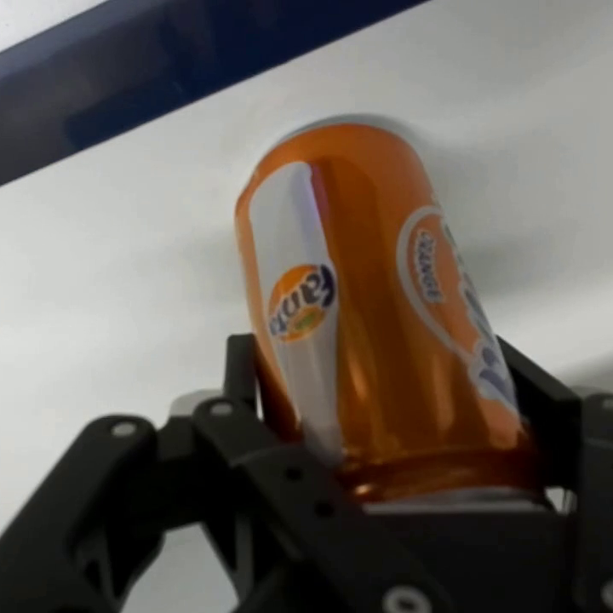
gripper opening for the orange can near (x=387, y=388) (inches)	2.1
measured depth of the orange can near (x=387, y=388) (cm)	12.5
